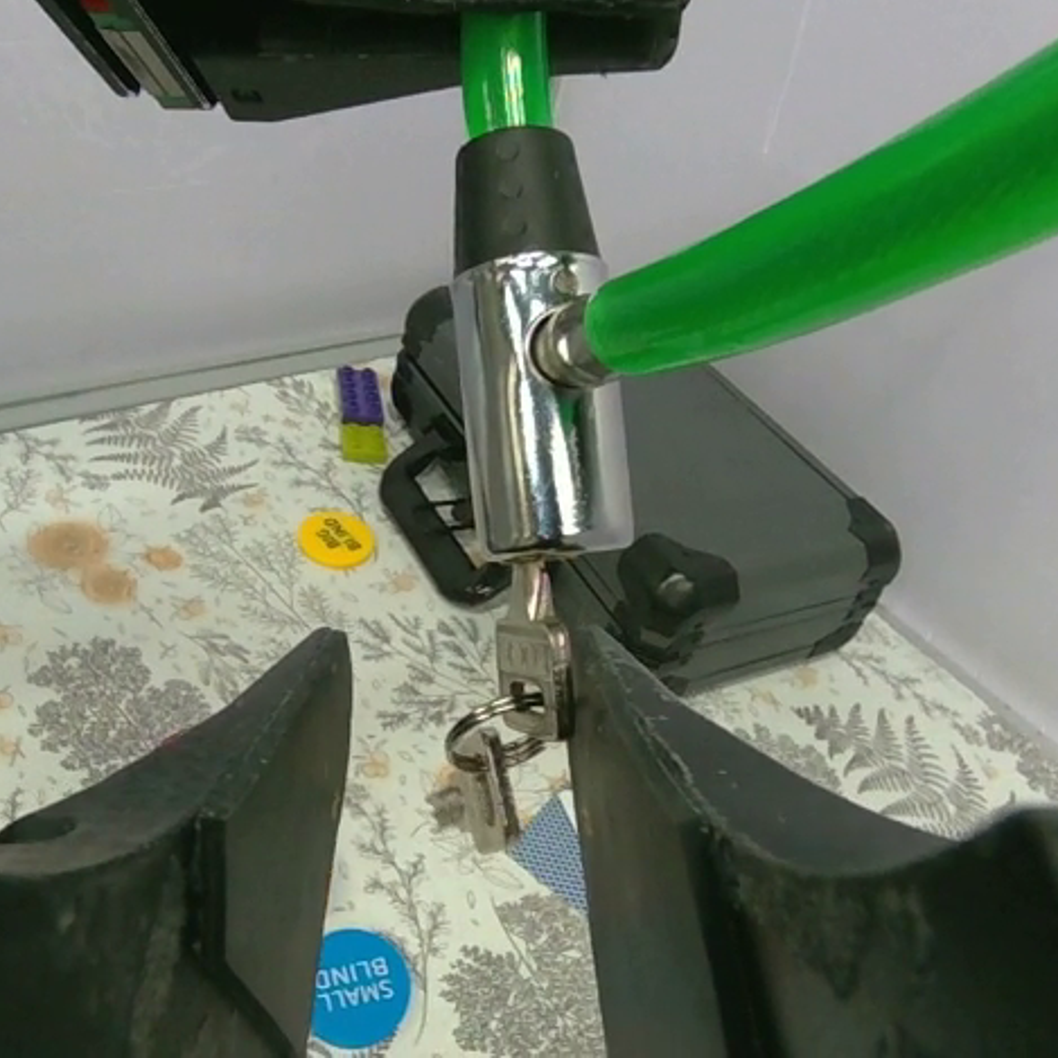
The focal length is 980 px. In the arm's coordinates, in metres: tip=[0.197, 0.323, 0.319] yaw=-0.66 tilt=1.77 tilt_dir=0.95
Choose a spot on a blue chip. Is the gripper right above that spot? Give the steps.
Blue chip: pixel (362, 1002)
Where the gripper would land: (455, 647)
Gap right in the picture ≈ 0.024 m, ignoring height (the point only appears left of the landing spot because of the viewpoint)
Gap up in the picture ≈ 0.091 m, ignoring height (the point only appears below the landing spot because of the viewpoint)
Picture right, in the arm's axes = (cos(yaw), sin(yaw)) = (cos(-0.66), sin(-0.66)) = (0.790, -0.613)
Picture up, in the arm's axes = (-sin(yaw), cos(yaw)) = (0.613, 0.790)
Move = gap right × picture right + gap up × picture up = 0.024 × (0.790, -0.613) + 0.091 × (0.613, 0.790) = (0.075, 0.057) m
New position = tip + move = (0.197, 0.323) + (0.075, 0.057) = (0.272, 0.380) m
Distance to move = √(0.075² + 0.057²) = 0.094 m
Lined up (within 0.02 m)? 0.094 ≥ 0.02, so no
